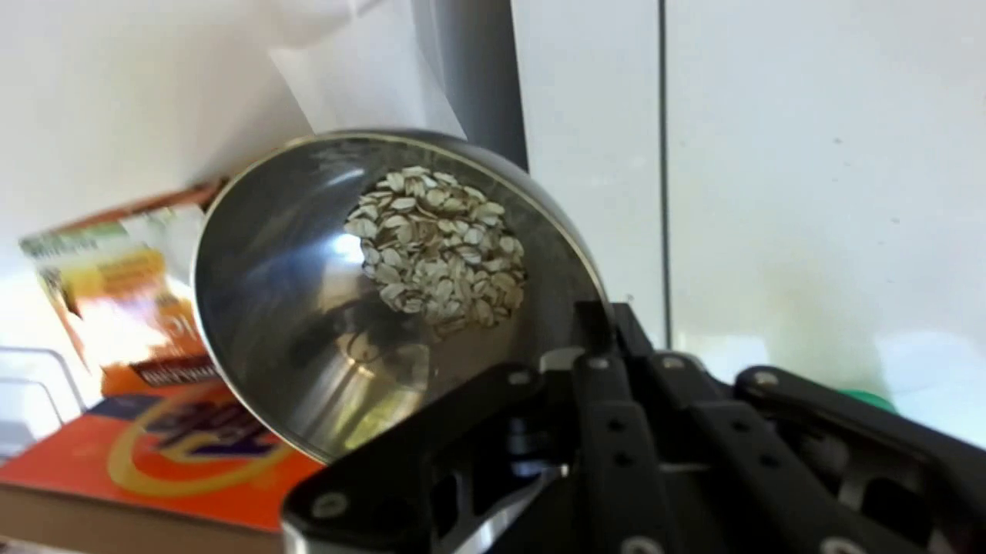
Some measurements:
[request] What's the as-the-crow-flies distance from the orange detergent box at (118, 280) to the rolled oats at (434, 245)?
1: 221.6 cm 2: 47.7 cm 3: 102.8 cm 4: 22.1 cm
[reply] 4
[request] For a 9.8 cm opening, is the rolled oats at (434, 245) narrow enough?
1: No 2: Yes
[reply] 2
